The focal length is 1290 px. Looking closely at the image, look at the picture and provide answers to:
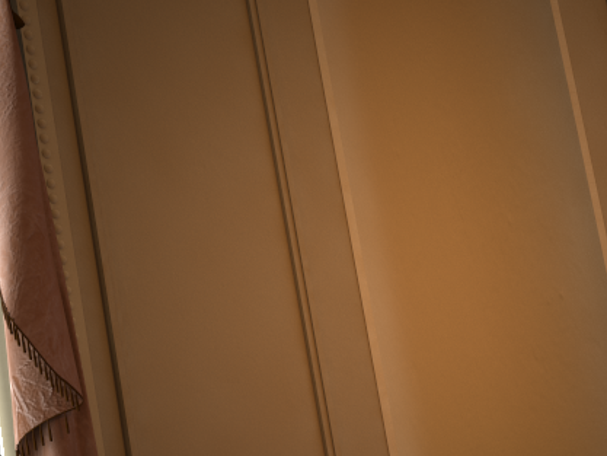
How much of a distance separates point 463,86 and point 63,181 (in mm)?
1853

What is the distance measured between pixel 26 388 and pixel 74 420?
0.44ft

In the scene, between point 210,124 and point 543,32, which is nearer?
point 210,124

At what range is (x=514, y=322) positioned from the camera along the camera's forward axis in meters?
4.51

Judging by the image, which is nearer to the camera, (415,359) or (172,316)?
(172,316)

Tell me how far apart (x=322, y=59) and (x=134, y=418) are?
1348 millimetres

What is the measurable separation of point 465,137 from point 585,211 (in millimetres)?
558

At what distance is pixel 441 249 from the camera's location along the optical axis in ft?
15.0

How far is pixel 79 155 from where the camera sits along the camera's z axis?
11.1 feet

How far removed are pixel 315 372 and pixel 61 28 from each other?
1.16 meters

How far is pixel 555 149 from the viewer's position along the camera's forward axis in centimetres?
447

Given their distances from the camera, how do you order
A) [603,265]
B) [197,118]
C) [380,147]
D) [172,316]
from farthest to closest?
[380,147]
[603,265]
[197,118]
[172,316]

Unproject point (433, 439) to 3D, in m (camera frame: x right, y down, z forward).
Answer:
(0.44, 0.73, 4.39)

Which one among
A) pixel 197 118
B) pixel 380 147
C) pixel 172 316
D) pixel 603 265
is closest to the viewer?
pixel 172 316

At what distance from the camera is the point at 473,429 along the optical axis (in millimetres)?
4449

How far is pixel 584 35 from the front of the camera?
4.46 metres

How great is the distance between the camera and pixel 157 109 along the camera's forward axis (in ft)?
11.8

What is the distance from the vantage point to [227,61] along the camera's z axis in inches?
150

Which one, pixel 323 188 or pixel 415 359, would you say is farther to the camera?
pixel 415 359

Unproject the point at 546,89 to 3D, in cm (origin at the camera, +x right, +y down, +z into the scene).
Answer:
(85, -48, 449)

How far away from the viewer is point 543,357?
4.45 meters

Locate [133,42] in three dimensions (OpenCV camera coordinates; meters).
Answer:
(-0.46, -0.50, 3.62)

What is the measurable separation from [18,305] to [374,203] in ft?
5.79
